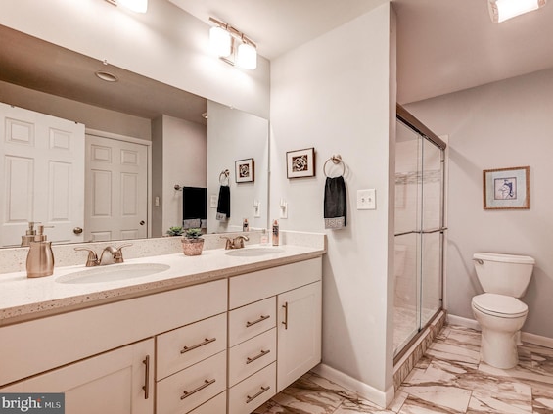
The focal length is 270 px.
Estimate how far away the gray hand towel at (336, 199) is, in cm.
180.3
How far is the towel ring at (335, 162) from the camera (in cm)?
184.6
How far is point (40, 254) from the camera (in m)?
1.139
